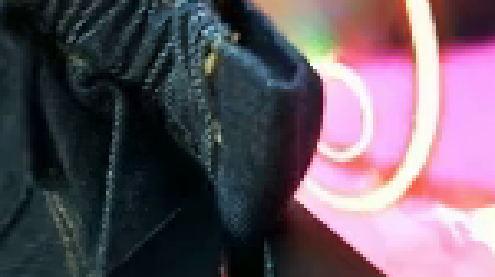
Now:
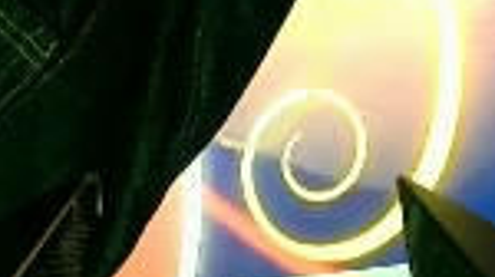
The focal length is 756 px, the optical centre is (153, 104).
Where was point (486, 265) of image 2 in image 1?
on the gripper
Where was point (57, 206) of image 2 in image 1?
on the gripper
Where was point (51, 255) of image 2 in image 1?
on the gripper
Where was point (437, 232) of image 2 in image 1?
on the gripper
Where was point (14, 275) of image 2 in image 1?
on the gripper
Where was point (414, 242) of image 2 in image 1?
on the gripper
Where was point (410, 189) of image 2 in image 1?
on the gripper
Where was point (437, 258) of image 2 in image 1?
on the gripper
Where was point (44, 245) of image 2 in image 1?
on the gripper
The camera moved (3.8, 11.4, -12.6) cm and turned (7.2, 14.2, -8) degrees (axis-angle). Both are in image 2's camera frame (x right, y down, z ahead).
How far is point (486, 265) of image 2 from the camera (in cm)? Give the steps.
Match in image 1: it moves with the camera, so can't triangulate
Depth: about 11.8 cm
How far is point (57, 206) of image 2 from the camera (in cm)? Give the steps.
Match in image 1: it moves with the camera, so can't triangulate
Depth: about 14.5 cm
